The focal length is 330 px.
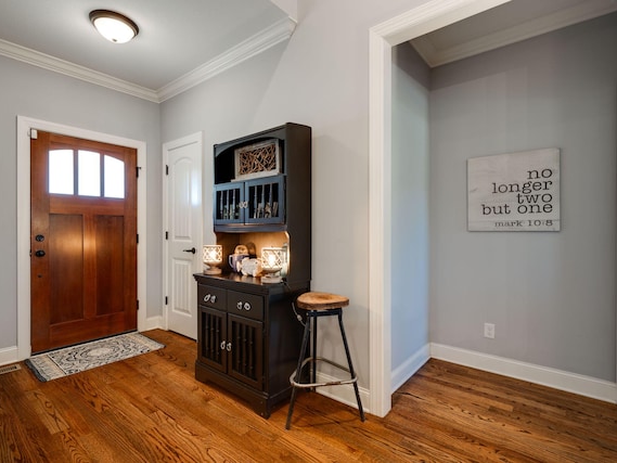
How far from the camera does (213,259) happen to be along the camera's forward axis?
2.67 metres

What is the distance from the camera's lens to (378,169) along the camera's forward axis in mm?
2033

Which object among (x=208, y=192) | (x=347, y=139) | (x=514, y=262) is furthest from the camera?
(x=208, y=192)

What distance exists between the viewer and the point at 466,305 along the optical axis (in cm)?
285

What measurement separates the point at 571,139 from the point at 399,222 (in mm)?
1352

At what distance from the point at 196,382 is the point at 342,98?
7.73 ft

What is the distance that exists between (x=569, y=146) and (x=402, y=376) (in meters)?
2.10

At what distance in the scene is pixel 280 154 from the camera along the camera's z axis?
234cm

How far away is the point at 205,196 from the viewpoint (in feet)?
10.9

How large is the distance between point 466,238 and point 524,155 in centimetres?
77

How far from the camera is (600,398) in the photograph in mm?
2244

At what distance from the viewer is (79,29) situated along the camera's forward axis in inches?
103

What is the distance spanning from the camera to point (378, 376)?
2053 millimetres

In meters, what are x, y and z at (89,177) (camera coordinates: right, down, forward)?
(-2.26, -0.56, 3.34)

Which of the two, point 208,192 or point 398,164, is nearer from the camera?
point 398,164

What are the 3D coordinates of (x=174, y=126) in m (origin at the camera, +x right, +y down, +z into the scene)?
(-1.54, -1.21, 3.72)

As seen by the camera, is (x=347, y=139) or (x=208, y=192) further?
(x=208, y=192)

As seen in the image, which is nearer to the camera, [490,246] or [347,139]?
[347,139]

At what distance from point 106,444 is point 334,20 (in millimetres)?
2980

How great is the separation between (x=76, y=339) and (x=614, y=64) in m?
5.04

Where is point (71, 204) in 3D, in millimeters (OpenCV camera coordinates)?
(-2340, -268, 3187)

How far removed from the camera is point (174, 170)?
12.2ft

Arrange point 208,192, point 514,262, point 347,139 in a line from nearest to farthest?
point 347,139
point 514,262
point 208,192
